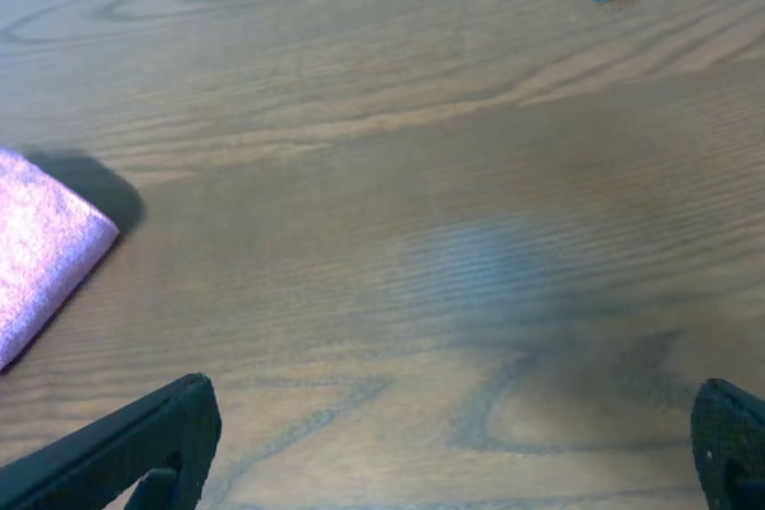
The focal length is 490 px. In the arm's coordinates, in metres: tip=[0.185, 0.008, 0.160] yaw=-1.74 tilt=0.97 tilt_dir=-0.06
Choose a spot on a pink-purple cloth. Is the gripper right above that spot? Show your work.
Pink-purple cloth: pixel (40, 235)
Spot straight below the gripper: (507, 481)
Gap right in the picture ≈ -0.287 m
Gap up in the picture ≈ 0.140 m
Picture right, in the arm's axes = (cos(yaw), sin(yaw)) = (cos(-1.74), sin(-1.74)) = (-0.168, -0.986)
Picture up, in the arm's axes = (-sin(yaw), cos(yaw)) = (0.986, -0.168)
Move = gap right * picture right + gap up * picture up = -0.287 * (-0.168, -0.986) + 0.140 * (0.986, -0.168) = (0.186, 0.259) m
Goal = tip + move = (0.185, 0.008) + (0.186, 0.259) = (0.371, 0.267) m
Length of the move = sqrt(0.186^2 + 0.259^2) = 0.319 m
Lined up (within 0.02 m)? 0.319 >= 0.02, so no
